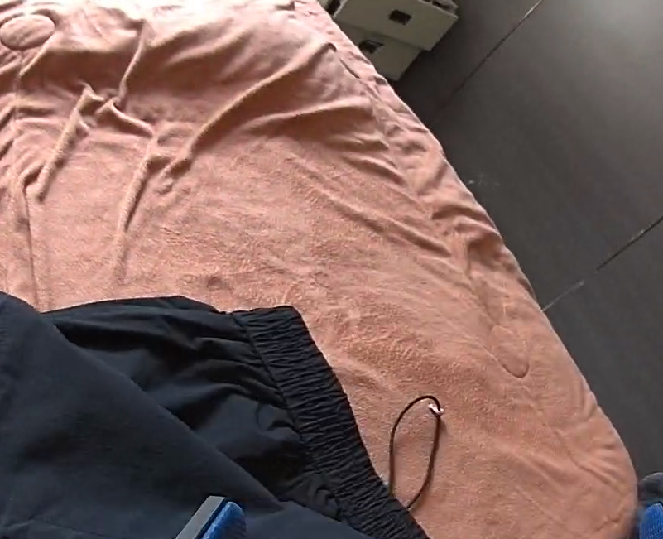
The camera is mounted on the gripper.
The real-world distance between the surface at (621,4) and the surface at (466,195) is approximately 96.7 centimeters.
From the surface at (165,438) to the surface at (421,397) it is 19.3 centimeters.
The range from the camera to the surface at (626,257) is 107.6 centimeters.
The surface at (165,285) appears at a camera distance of 31.1 centimeters.
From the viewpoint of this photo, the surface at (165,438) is 21.3 centimeters away.
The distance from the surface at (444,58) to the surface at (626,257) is 83.1 centimeters.
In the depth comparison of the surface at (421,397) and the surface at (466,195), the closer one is the surface at (421,397).
